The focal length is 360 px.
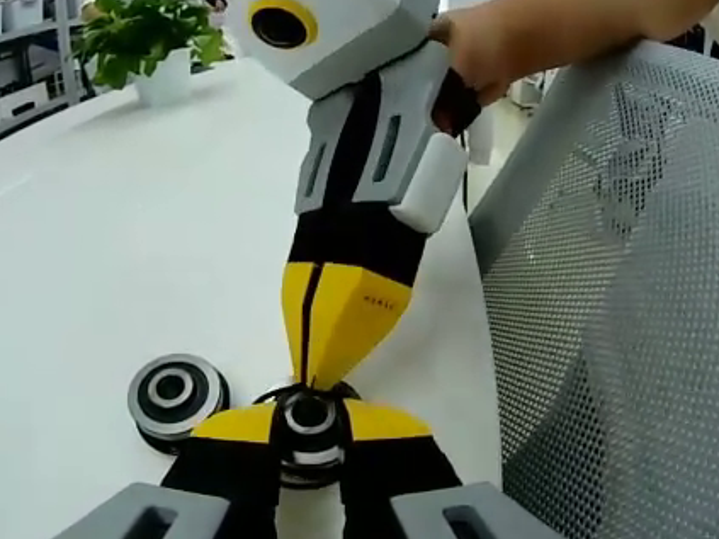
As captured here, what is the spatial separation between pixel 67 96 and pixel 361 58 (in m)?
2.721

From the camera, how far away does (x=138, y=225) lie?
0.847 ft

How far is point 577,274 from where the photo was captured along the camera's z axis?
18.0 centimetres

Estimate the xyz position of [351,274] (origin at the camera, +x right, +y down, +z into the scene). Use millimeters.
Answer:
(-3, 2, 113)

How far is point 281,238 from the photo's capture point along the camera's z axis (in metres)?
0.252

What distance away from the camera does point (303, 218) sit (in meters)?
0.152

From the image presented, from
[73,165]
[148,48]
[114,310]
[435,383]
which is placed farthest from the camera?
[148,48]

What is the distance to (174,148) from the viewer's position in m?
0.413

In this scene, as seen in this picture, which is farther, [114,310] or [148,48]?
[148,48]

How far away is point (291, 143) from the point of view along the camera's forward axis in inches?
16.40

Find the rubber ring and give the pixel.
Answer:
(294, 393)

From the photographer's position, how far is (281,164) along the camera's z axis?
362 mm

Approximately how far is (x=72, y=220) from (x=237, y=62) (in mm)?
1580

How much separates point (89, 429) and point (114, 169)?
363 millimetres

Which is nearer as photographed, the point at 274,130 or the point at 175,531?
the point at 175,531

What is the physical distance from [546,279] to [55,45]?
3.198 metres

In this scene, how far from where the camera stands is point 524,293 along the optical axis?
214 millimetres

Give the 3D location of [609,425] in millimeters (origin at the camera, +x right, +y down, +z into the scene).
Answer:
(113, 72, 122)
